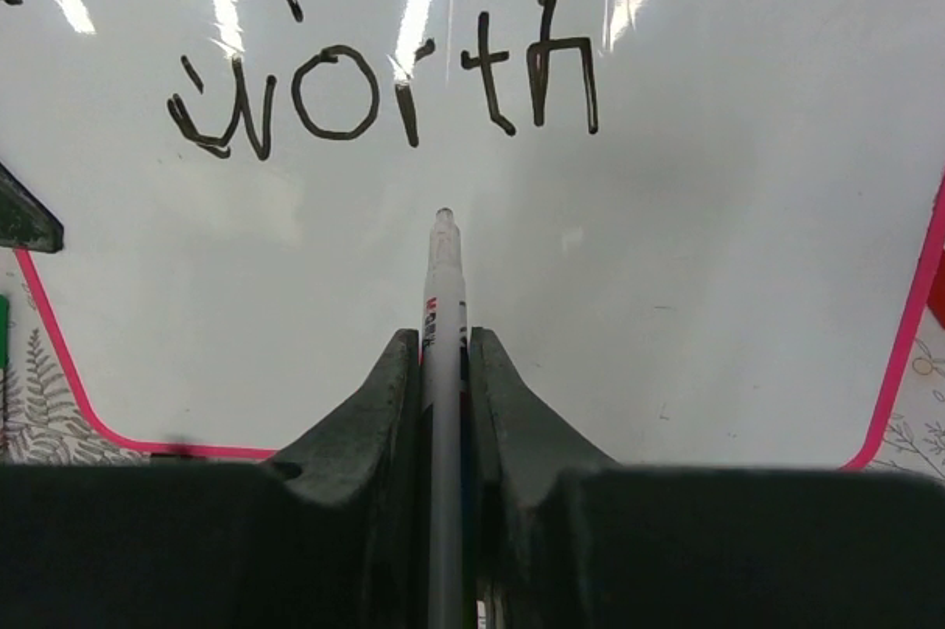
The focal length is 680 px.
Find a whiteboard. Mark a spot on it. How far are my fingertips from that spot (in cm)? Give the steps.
Where the fingertips would meet: pixel (445, 346), depth ≈ 14.9 cm
Whiteboard: pixel (687, 192), depth ≈ 22.9 cm
Forward = object depth - fingertip depth = 22.9 - 14.9 = 8.0 cm
Right of the fingertips ≈ 8.2 cm
Down from the fingertips ≈ -4.2 cm
Straight-line distance = √(forward² + right² + down²) = √(8.0² + 8.2² + (-4.2)²) = 12.2 cm
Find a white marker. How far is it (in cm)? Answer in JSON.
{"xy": [444, 341], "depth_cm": 13.6}
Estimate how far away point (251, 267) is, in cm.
26.7
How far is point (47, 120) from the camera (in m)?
0.250
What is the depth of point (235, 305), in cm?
27.7
